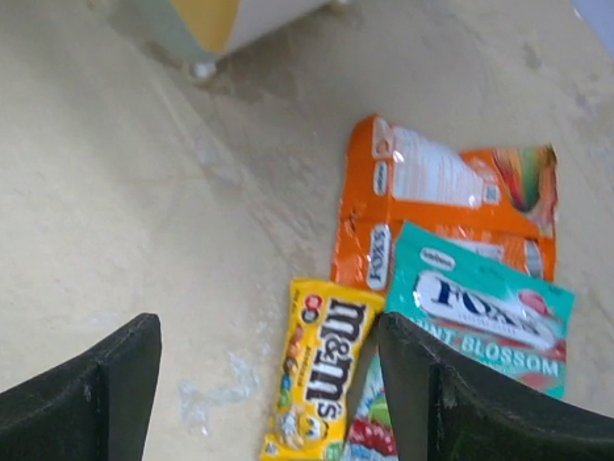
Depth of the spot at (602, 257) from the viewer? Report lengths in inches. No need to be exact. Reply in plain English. The camera is 17 in from the spot at (602, 257).
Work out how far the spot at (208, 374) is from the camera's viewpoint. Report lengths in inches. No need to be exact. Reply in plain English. 13 in, roughly.
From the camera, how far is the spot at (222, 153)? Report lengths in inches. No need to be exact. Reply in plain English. The camera is 14 in from the spot at (222, 153).
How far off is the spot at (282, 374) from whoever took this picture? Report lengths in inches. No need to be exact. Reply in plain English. The spot at (282, 374) sits about 14 in away.
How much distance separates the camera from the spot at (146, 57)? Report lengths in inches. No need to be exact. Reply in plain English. It's 14 in away.
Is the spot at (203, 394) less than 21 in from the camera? yes
